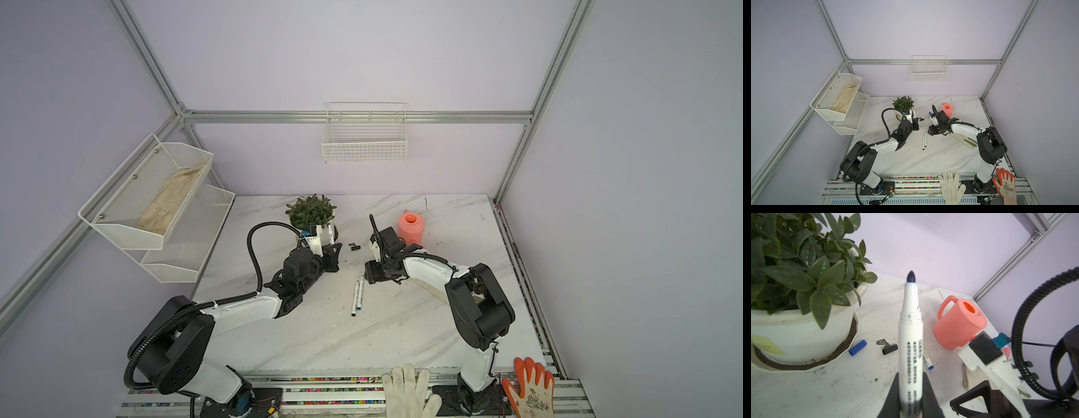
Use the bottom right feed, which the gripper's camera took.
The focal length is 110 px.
1. What depth does the camera see the black cap at pixel (890, 349) at?
It's about 261mm away.
2. Is the plant pot at pixel (804, 337) at less than 70mm from the camera? Yes or no?
No
3. Say the depth of the spot at pixel (805, 307).
About 90mm from the camera.
4. Say the depth of the spot at pixel (839, 381).
Looks like 198mm.
5. What is the depth value of the spot at pixel (1016, 394)?
Roughly 136mm from the viewpoint.
6. I need to know if the spot at pixel (853, 395) is closer than 480mm to the camera. Yes or no?
Yes
7. Give me the depth of the spot at pixel (844, 295).
That's 102mm.
8. Work out how far the spot at pixel (844, 295) is from the spot at pixel (805, 307).
It comes to 29mm.
